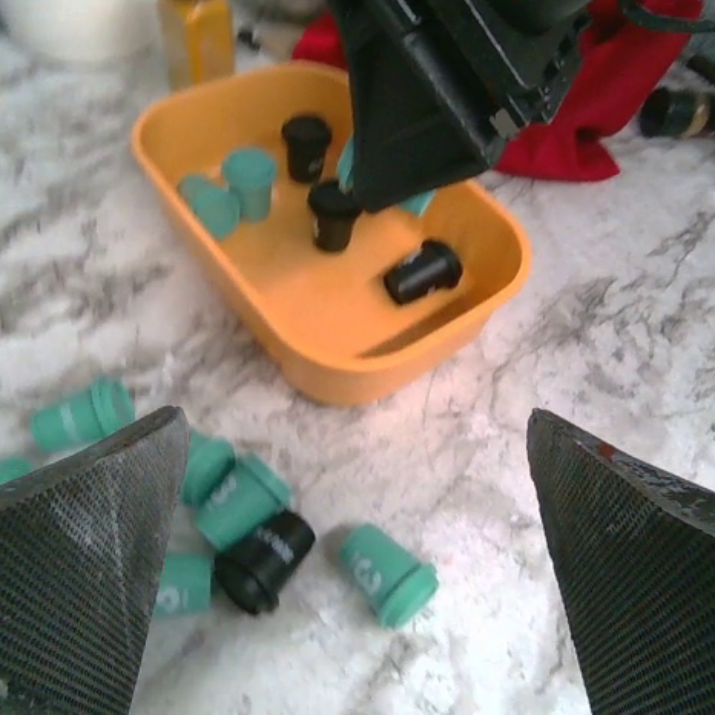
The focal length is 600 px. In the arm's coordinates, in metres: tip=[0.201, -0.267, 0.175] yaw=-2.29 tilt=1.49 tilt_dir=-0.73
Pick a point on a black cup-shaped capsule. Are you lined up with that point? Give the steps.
Black cup-shaped capsule: at (261, 562)
Where the gripper would land, going straight down: (309, 590)
Gap right in the picture ≈ -0.022 m
Gap up in the picture ≈ 0.004 m
Picture right, in the arm's axes = (cos(yaw), sin(yaw)) = (cos(-2.29), sin(-2.29)) = (-0.659, -0.752)
Picture up, in the arm's axes = (-sin(yaw), cos(yaw)) = (0.752, -0.659)
Move = gap right · picture right + gap up · picture up = -0.022 · (-0.659, -0.752) + 0.004 · (0.752, -0.659) = (0.018, 0.014) m
New position = tip + move = (0.201, -0.267) + (0.018, 0.014) = (0.219, -0.253) m
Distance to move = √(0.018² + 0.014²) = 0.023 m
Lined up (within 0.02 m)? 0.023 ≥ 0.02, so no
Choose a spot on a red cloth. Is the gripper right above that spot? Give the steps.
Red cloth: at (626, 56)
Where the gripper would land, going straight down: (309, 590)
Gap right in the picture ≈ 0.210 m
Gap up in the picture ≈ 0.353 m
Picture right, in the arm's axes = (cos(yaw), sin(yaw)) = (cos(-2.29), sin(-2.29)) = (-0.659, -0.752)
Picture up, in the arm's axes = (-sin(yaw), cos(yaw)) = (0.752, -0.659)
Move = gap right · picture right + gap up · picture up = 0.210 · (-0.659, -0.752) + 0.353 · (0.752, -0.659) = (0.127, -0.391) m
New position = tip + move = (0.201, -0.267) + (0.127, -0.391) = (0.328, -0.658) m
Distance to move = √(0.127² + (-0.391)²) = 0.411 m
Lined up (within 0.02 m)? 0.411 ≥ 0.02, so no
